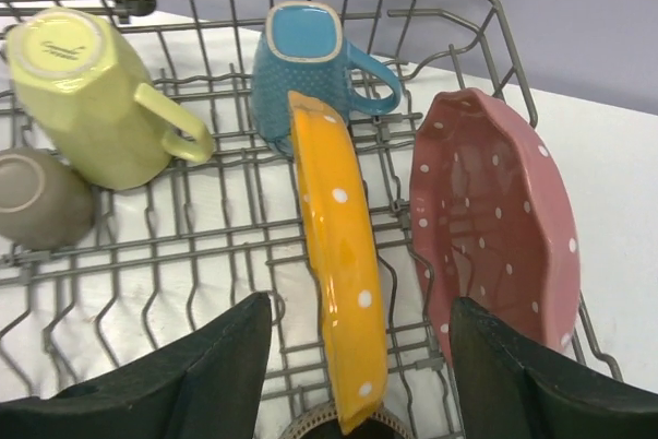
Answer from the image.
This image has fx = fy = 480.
With respect to the fingers, the reddish dotted scalloped plate located at x=495, y=235 is located on the right.
Straight-line range from the fingertips to the light-blue mug located at x=306, y=60: 22 cm.
The depth of the reddish dotted scalloped plate located at x=495, y=235 is 29 cm.
